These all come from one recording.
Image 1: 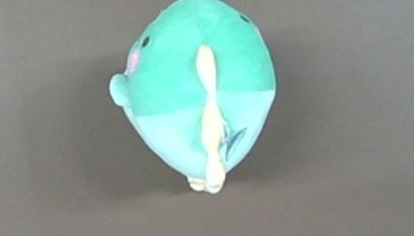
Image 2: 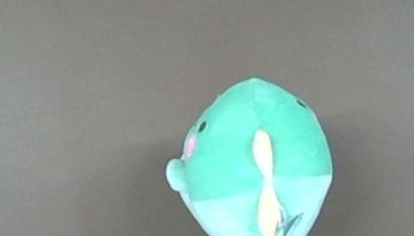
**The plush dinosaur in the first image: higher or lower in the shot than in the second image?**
Higher

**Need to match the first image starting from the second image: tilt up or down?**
Down

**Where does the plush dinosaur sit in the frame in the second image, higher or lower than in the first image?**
Lower

